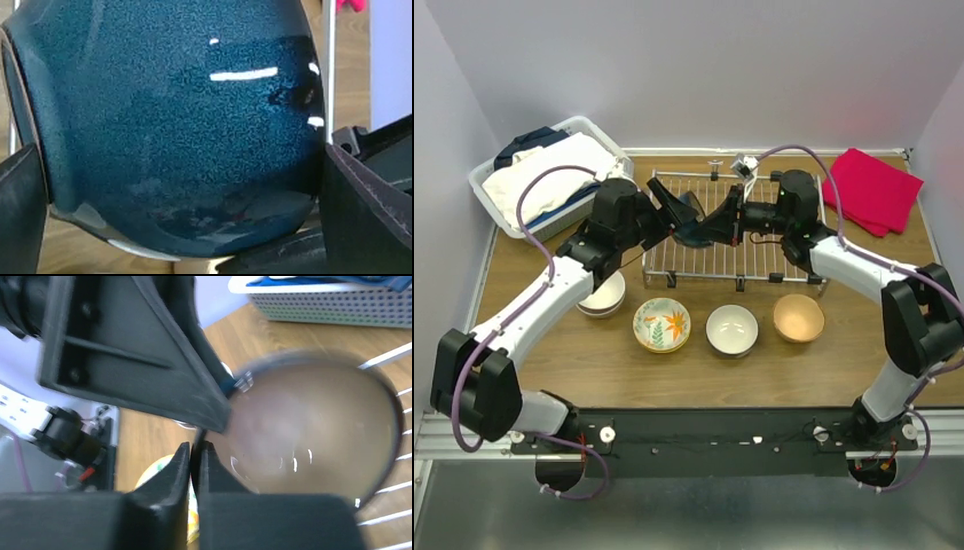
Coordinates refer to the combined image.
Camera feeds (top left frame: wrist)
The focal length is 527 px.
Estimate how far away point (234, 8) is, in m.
0.134
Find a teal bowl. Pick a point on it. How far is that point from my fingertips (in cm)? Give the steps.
Where the fingertips would meet: at (186, 158), depth ≈ 14.9 cm
Teal bowl: at (166, 100), depth ≈ 12.7 cm
Forward = object depth - fingertip depth = 12.7 - 14.9 = -2.2 cm
Right of the fingertips ≈ -0.4 cm
Down from the fingertips ≈ -1.7 cm
Straight-line distance = √(forward² + right² + down²) = √((-2.2)² + (-0.4)² + (-1.7)²) = 2.8 cm
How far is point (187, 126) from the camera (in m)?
0.128
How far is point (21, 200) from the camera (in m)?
0.118
